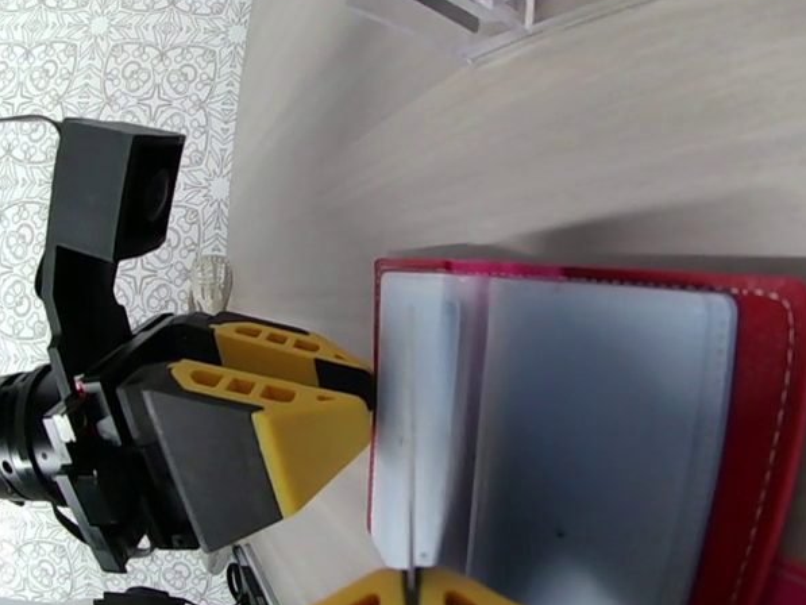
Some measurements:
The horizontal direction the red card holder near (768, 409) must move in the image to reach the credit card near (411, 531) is left.
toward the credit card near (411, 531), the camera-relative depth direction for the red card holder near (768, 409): farther
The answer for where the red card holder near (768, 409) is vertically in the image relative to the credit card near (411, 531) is up.
